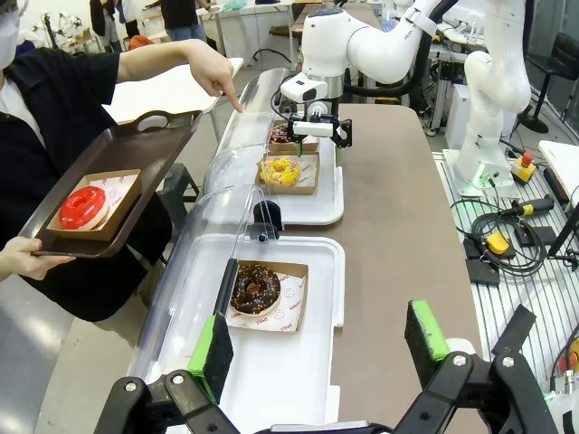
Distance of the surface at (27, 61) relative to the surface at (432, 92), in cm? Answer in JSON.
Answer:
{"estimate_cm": 252.6}
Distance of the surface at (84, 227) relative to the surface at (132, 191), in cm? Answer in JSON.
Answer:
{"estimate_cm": 8.9}
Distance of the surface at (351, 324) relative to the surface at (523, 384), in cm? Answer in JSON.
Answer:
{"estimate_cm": 46.8}
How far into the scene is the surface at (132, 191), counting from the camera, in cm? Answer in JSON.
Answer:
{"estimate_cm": 43.9}
